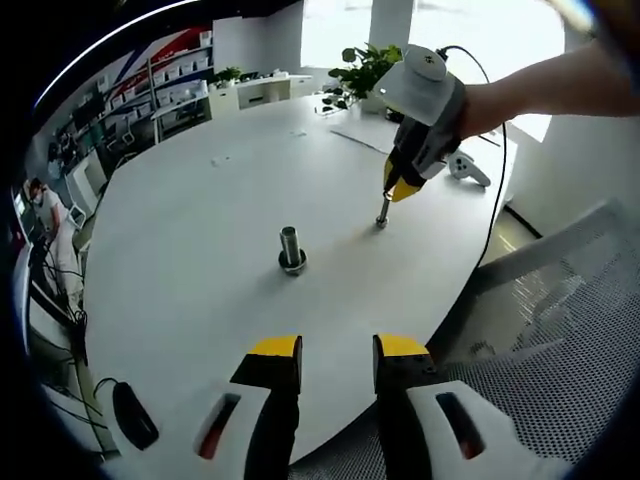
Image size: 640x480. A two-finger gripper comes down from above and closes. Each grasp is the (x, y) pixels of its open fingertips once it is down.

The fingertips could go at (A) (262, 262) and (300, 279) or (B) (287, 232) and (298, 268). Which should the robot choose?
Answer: B

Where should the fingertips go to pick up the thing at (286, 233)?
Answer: [[270, 257], [311, 243]]

